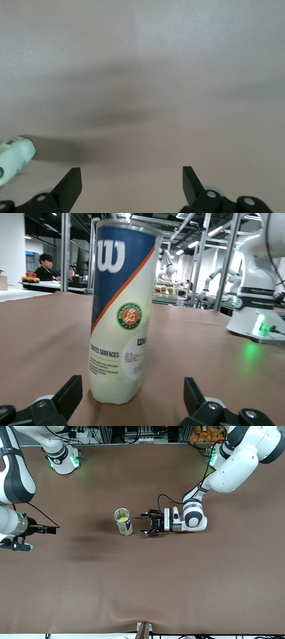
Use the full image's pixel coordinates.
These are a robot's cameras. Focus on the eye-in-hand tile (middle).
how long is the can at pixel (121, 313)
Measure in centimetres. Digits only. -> 20.7
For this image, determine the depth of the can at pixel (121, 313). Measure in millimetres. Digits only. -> 184
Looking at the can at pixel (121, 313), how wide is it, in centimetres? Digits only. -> 6.6
